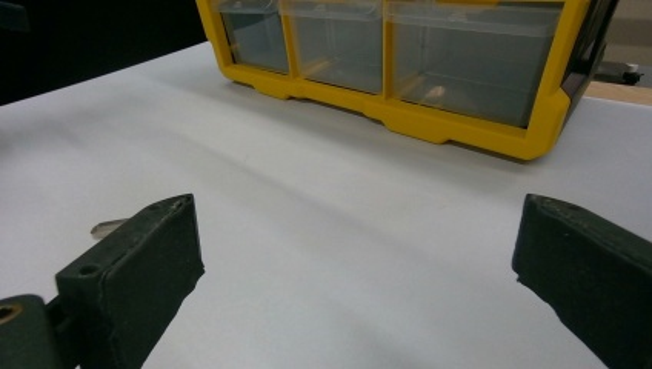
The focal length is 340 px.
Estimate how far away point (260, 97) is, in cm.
40.0
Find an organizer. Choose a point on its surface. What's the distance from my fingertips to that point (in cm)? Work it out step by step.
Where the fingertips would meet: pixel (351, 203), depth: about 11.2 cm
Organizer: pixel (468, 71), depth: about 24.4 cm
Forward = object depth - fingertip depth = 24.4 - 11.2 = 13.2 cm
Right of the fingertips: about 9.6 cm
Down from the fingertips: about -8.9 cm
Distance = sqrt(forward^2 + right^2 + down^2) = sqrt(13.2^2 + 9.6^2 + (-8.9)^2) = 18.6 cm
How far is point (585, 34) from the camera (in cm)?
21.5
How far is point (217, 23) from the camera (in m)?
0.409
